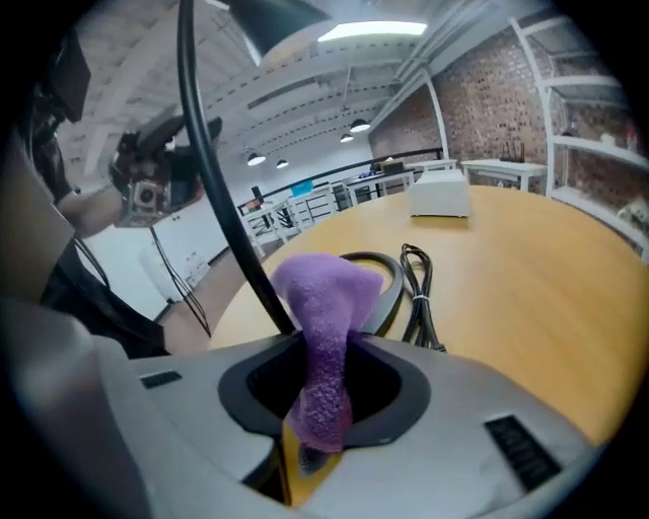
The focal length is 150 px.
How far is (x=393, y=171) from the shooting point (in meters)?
1.479

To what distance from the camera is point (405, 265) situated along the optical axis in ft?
0.618

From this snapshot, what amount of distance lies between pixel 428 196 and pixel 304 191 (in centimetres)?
191.9

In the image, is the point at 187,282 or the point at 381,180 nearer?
the point at 381,180

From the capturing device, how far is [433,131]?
2131mm

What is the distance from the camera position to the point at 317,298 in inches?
3.52

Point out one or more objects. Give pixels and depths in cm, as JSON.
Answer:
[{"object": "purple cloth", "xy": [327, 313], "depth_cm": 8.8}]

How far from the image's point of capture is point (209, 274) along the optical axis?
2699mm

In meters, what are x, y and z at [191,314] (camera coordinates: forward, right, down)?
(1.596, -1.830, 0.805)

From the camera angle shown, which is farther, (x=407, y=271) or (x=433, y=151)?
(x=433, y=151)

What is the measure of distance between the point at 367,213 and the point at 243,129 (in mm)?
4709

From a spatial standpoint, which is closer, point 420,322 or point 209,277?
point 420,322

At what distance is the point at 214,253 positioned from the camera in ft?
11.000

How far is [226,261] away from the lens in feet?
10.071

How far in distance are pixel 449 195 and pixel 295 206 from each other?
1964 mm

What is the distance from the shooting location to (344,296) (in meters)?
0.093

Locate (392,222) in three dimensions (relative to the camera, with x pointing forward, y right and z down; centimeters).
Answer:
(35.9, 16.8, -8.3)

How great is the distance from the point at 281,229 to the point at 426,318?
2273mm
